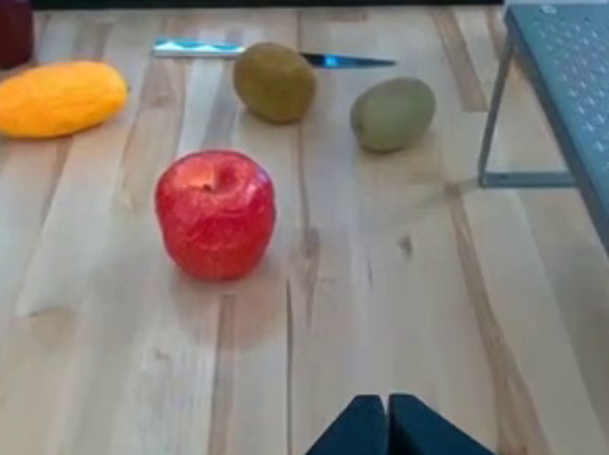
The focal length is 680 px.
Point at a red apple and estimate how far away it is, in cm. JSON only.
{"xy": [217, 212], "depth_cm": 39.9}
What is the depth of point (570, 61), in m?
0.378
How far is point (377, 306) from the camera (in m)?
0.437
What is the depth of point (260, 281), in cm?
44.9
